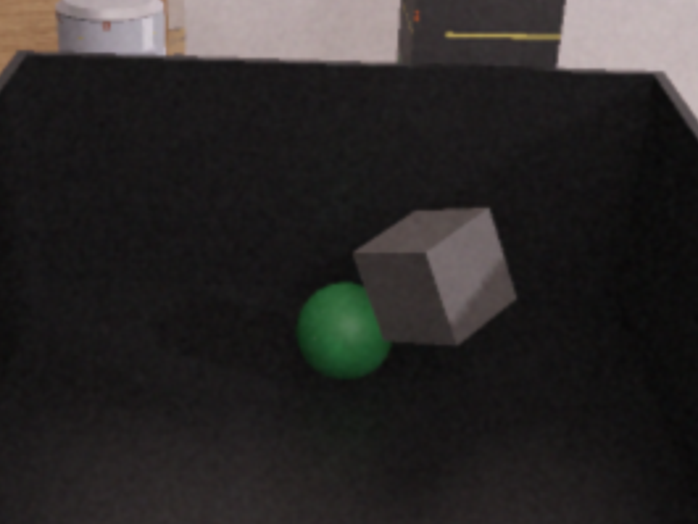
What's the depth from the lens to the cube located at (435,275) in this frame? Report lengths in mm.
487 millimeters
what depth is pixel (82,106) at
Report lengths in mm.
576 millimeters
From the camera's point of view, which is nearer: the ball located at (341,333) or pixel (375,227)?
The ball located at (341,333)
